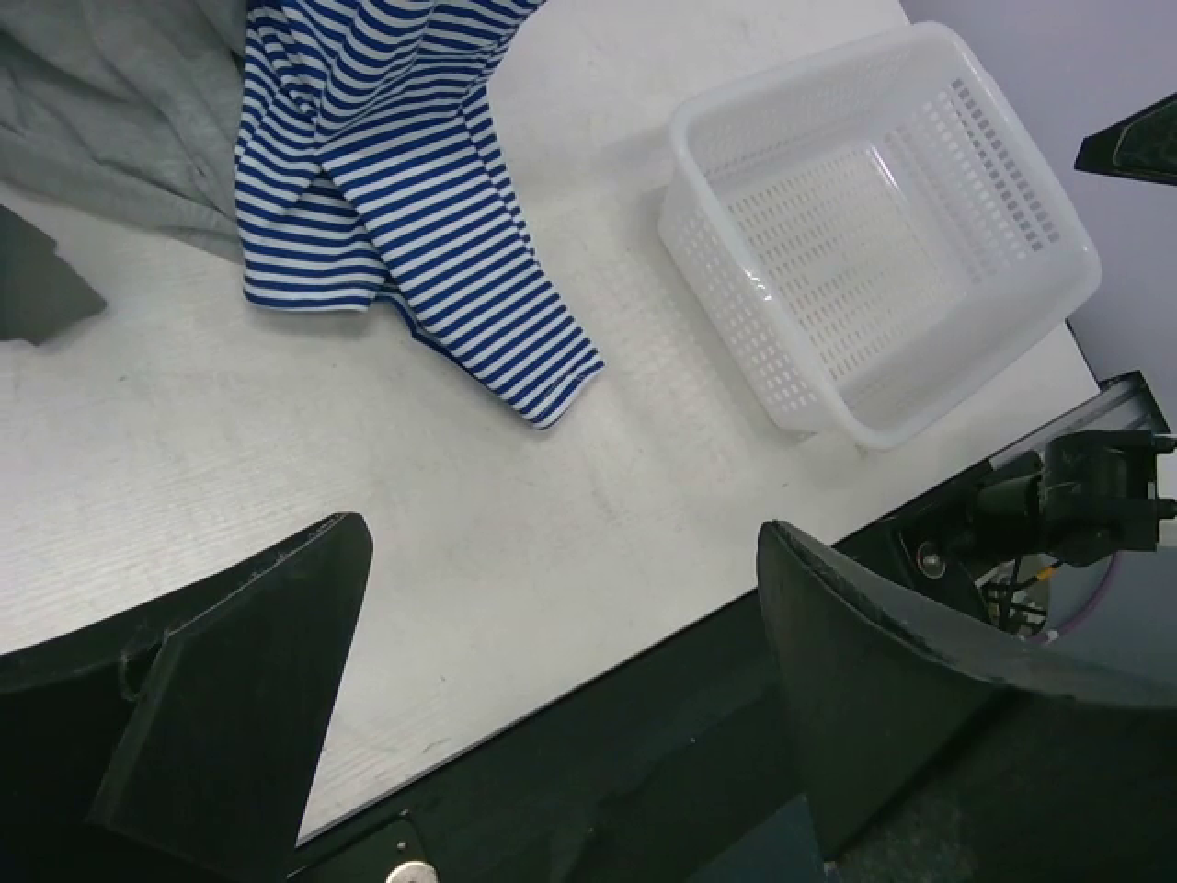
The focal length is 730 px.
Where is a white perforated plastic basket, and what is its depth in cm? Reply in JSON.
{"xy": [868, 225], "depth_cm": 65.6}
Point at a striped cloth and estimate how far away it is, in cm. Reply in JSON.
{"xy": [374, 183], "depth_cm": 40.5}
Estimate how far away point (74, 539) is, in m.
0.372
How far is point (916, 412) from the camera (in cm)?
48.3
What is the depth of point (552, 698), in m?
0.445
